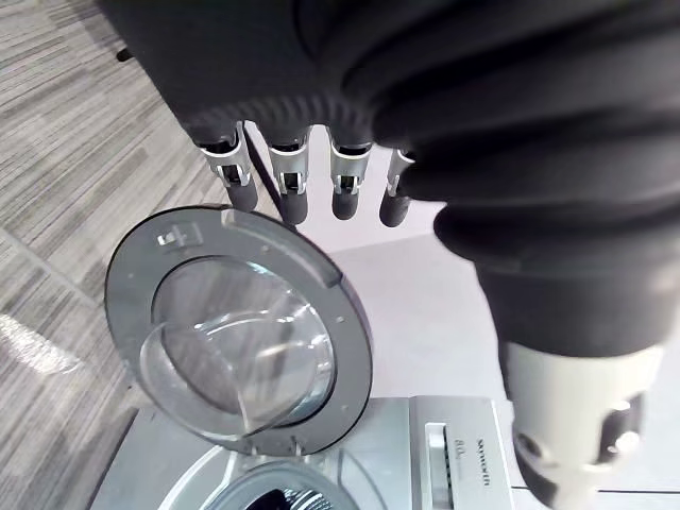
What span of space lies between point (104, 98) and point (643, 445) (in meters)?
1.614

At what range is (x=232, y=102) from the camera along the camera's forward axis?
81mm

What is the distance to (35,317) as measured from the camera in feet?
1.951

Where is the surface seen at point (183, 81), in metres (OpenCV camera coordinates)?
(-0.040, -0.045, 0.079)

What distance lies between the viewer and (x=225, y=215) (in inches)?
15.81

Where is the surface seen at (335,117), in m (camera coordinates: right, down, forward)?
(-0.003, -0.035, 0.076)

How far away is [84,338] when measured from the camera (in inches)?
26.23

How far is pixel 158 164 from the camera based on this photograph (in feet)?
2.937

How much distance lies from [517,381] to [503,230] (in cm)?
4.1

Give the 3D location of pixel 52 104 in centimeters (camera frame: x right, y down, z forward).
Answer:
(-62.2, -33.9, 67.1)

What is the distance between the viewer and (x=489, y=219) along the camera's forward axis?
61 millimetres

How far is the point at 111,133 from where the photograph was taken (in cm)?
78.4

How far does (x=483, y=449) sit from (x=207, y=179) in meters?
1.037

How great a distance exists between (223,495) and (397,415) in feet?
1.109

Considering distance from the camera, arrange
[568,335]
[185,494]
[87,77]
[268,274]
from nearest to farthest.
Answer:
[568,335]
[268,274]
[185,494]
[87,77]

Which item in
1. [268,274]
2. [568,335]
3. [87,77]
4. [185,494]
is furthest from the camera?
[87,77]

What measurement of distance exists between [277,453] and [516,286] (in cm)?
61.7

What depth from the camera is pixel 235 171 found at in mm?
170

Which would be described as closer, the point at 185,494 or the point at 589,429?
the point at 589,429

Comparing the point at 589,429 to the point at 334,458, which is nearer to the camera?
the point at 589,429

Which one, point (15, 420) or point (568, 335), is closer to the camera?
point (568, 335)

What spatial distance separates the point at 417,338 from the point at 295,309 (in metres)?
0.916

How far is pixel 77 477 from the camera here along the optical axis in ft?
2.027
